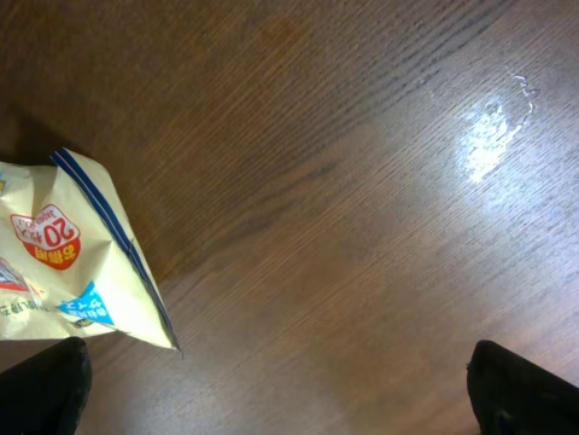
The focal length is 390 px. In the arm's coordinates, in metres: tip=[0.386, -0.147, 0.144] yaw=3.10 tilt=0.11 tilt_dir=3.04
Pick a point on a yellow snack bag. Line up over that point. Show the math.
Yellow snack bag: pixel (22, 267)
Spot straight below the gripper: (252, 168)
Gap right in the image ≈ -0.116 m
Gap up in the image ≈ -0.031 m
Image right, in the arm's axes = (cos(yaw), sin(yaw)) = (cos(3.10), sin(3.10)) = (-0.999, 0.042)
Image up, in the arm's axes = (-sin(yaw), cos(yaw)) = (-0.042, -0.999)
Move = gap right × image right + gap up × image up = -0.116 × (-0.999, 0.042) + (-0.031) × (-0.042, -0.999) = (0.117, 0.026) m
New position = tip + move = (0.386, -0.147) + (0.117, 0.026) = (0.503, -0.121) m
Length of the move = √(0.117² + 0.026²) = 0.120 m
Lined up already (within 0.02 m)? 0.120 ≥ 0.02, so no
